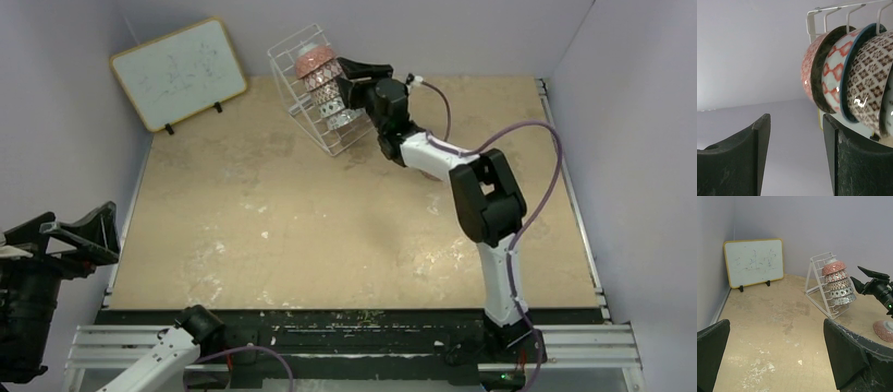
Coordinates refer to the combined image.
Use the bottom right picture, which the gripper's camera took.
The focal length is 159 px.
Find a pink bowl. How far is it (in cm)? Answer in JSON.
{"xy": [886, 330], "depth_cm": 73.6}
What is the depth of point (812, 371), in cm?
57.2
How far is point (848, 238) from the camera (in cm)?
79.5
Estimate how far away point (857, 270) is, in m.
0.92
